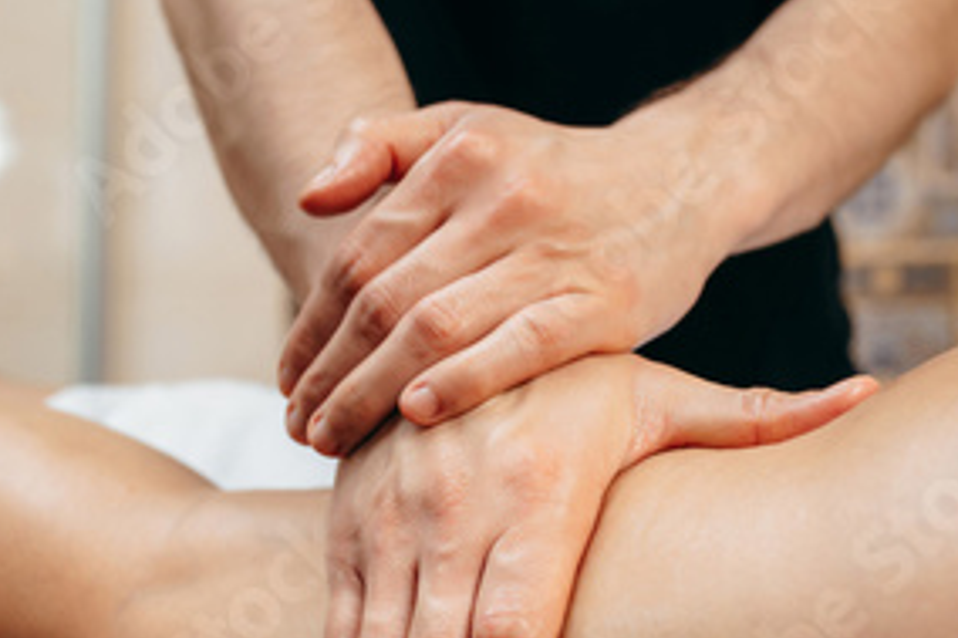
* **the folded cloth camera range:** 94.8 centimetres
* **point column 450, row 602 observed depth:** 56.5 centimetres
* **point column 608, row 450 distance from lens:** 59.0 centimetres
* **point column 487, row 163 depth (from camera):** 62.4 centimetres
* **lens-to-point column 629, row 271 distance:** 64.6 centimetres
